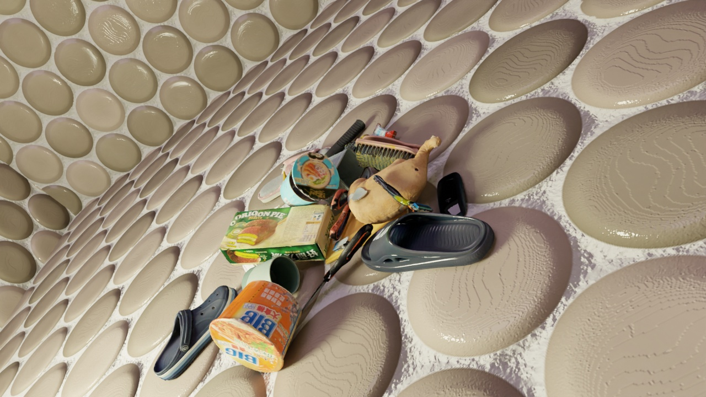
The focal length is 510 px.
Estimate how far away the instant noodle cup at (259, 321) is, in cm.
93.8
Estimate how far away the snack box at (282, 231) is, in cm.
111.4
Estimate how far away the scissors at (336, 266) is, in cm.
99.0
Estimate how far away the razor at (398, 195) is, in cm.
92.5
